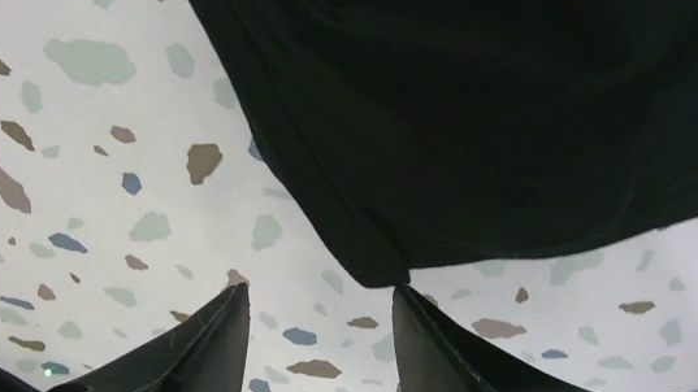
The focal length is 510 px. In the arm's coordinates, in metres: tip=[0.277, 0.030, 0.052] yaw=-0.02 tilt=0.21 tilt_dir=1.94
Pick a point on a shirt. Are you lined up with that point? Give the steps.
Shirt: pixel (469, 86)
Where the gripper would land: (330, 205)
Gap right in the picture ≈ 0.042 m
Gap up in the picture ≈ 0.048 m
Picture right, in the arm's axes = (cos(yaw), sin(yaw)) = (cos(-0.02), sin(-0.02)) = (1.000, -0.020)
Picture up, in the arm's axes = (-sin(yaw), cos(yaw)) = (0.020, 1.000)
Move = gap right · picture right + gap up · picture up = 0.042 · (1.000, -0.020) + 0.048 · (0.020, 1.000) = (0.043, 0.047) m
Goal = tip + move = (0.277, 0.030) + (0.043, 0.047) = (0.320, 0.077) m
Length of the move = √(0.043² + 0.047²) = 0.064 m
Lined up (within 0.02 m)? 0.064 ≥ 0.02, so no
